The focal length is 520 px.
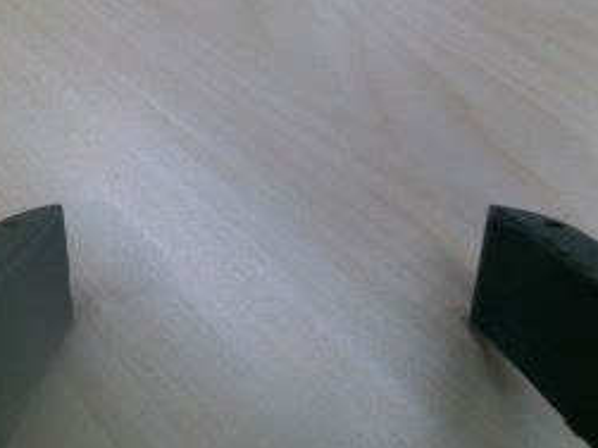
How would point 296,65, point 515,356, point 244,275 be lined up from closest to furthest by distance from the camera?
point 515,356 < point 244,275 < point 296,65

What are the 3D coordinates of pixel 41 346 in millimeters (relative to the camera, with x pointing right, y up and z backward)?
(-39, -19, -75)

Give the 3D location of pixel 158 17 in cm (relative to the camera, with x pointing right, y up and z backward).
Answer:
(-3.8, 5.7, -13.6)

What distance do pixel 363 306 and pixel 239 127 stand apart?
0.165ft

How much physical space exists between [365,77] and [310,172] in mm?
32

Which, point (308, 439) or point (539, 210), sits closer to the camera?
point (308, 439)

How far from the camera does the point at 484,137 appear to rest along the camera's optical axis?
0.129 meters

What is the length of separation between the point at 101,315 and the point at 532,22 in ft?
0.441

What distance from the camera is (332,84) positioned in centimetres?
13.1

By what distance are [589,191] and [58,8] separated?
5.56 inches

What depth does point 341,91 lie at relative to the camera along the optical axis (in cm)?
13.0

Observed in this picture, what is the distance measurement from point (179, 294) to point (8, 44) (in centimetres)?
8.5

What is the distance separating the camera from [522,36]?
0.476ft

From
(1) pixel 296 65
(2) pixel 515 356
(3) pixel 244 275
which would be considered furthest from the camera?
(1) pixel 296 65

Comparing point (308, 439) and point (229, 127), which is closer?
point (308, 439)

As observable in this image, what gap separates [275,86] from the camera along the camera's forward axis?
0.129 m

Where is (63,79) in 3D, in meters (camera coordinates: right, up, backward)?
(-0.060, 0.037, -0.123)

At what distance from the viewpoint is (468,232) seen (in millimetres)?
116

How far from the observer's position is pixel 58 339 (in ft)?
0.294

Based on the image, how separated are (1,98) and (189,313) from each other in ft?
0.242

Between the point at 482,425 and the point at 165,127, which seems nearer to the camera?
the point at 482,425

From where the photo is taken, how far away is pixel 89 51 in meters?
0.129

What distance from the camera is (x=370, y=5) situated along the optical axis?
5.72 inches
